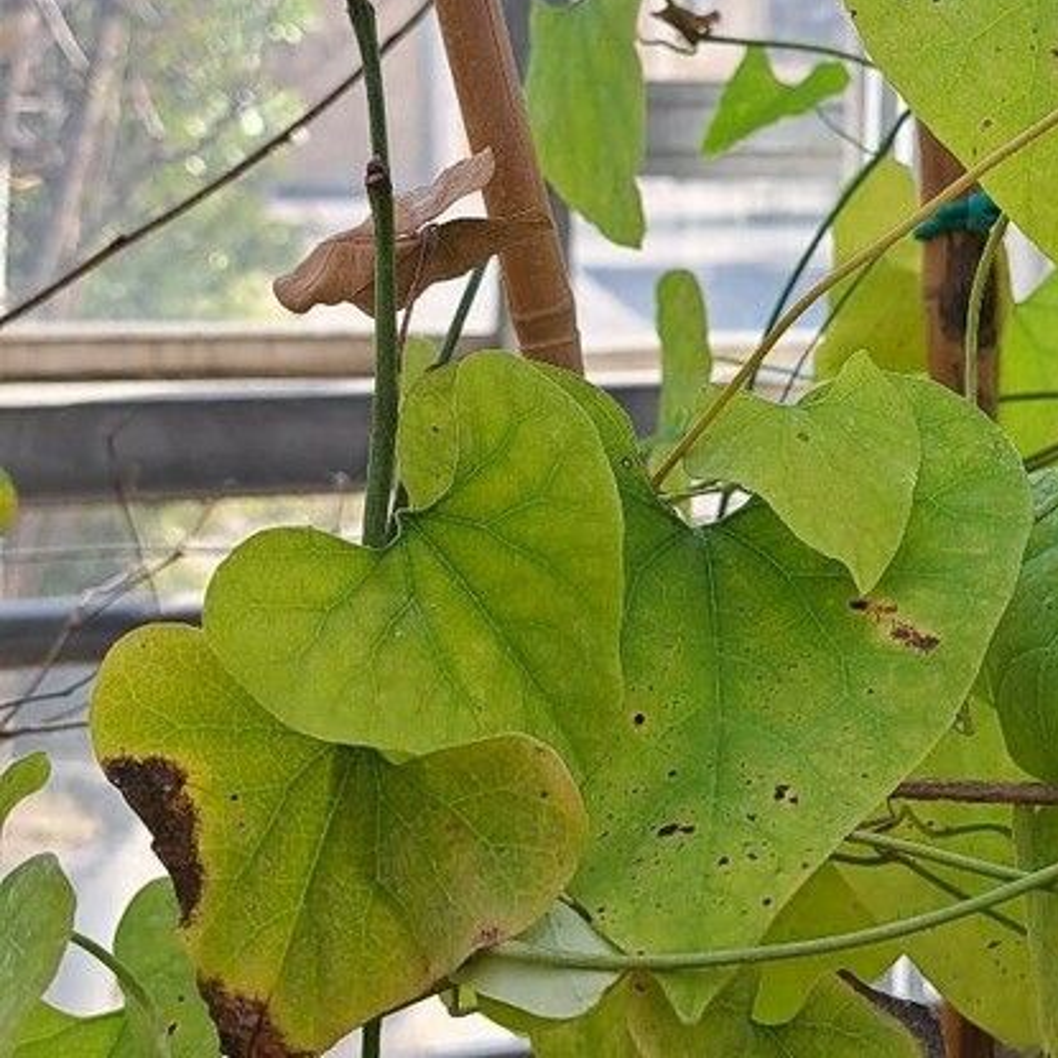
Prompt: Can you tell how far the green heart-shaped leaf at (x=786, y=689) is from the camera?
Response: 52.4 centimetres

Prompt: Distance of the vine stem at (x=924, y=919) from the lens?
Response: 53.8 centimetres

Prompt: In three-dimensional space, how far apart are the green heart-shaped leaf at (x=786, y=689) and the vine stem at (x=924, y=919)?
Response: 5.5 centimetres

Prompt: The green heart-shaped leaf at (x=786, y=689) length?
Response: 11.9 centimetres

